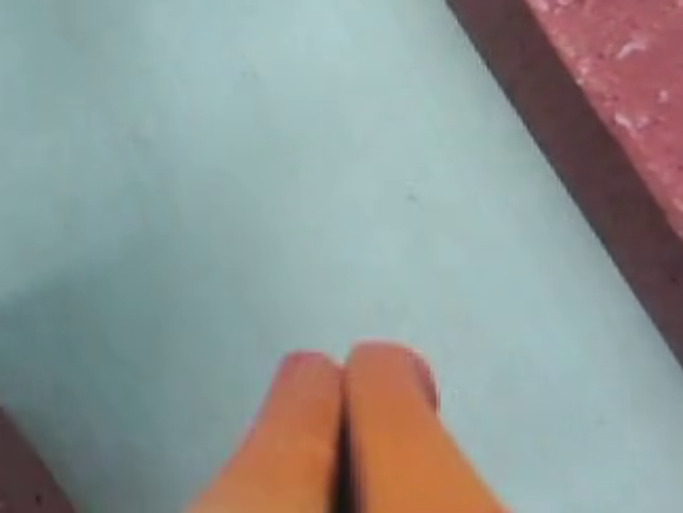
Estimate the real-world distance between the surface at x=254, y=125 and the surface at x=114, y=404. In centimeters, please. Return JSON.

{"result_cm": 6.5}

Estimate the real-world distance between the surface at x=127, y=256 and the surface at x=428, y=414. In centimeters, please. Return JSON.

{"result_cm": 13.2}

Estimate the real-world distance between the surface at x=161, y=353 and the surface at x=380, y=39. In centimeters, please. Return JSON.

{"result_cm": 8.1}

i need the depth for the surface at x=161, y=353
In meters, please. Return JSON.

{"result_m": 0.221}

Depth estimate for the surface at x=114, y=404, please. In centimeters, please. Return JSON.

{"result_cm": 22.0}

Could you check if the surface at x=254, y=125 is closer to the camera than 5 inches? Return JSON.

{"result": false}

